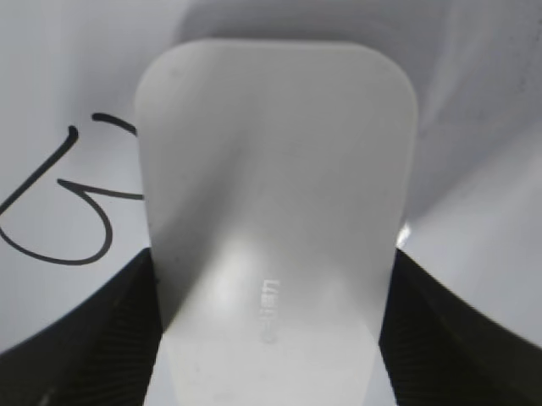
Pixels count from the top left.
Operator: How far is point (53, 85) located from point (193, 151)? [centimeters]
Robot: 5.1 cm.
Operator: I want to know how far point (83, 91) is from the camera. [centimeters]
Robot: 11.6 cm.
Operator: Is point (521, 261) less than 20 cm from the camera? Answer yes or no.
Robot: Yes.
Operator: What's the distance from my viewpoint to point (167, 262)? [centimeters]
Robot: 10.6 cm.
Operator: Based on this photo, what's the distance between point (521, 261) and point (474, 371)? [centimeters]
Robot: 8.9 cm.
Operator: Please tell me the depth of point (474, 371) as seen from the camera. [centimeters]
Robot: 6.6 cm.
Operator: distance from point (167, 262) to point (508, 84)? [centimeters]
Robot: 10.1 cm.
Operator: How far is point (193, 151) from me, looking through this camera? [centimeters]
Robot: 9.6 cm.
